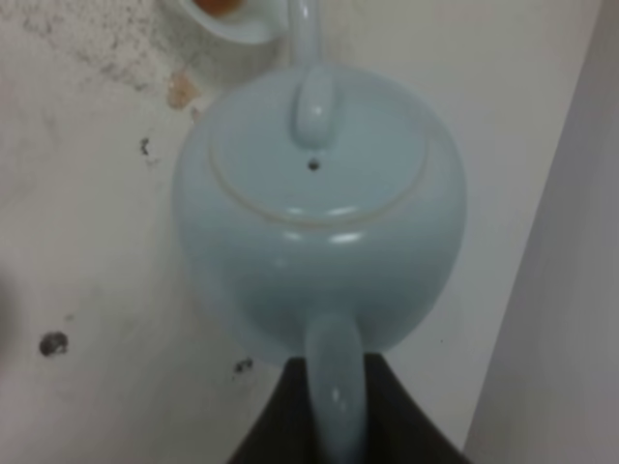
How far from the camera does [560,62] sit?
0.396 meters

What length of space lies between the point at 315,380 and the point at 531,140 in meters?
0.337

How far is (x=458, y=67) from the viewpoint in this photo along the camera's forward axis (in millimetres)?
332

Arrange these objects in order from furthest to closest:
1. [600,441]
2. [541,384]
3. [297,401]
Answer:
[541,384], [600,441], [297,401]

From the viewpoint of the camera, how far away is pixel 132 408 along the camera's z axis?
0.233 metres

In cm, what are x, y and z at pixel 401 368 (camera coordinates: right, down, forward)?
(5.3, 7.7, 33.6)

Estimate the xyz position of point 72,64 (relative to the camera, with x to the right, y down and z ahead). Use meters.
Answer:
(-0.081, -0.058, 0.202)

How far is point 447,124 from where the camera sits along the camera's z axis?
1.086 feet

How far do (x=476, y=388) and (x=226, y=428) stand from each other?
19.3 cm

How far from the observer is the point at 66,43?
0.199 m

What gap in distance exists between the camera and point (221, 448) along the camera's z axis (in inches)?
10.36

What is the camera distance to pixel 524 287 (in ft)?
1.379

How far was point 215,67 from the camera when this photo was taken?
0.775 ft

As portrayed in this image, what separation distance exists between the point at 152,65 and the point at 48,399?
0.128 metres

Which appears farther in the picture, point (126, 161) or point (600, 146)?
point (600, 146)

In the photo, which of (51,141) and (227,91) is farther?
(227,91)

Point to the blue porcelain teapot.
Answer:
(319, 208)

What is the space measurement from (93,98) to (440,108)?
19.2cm
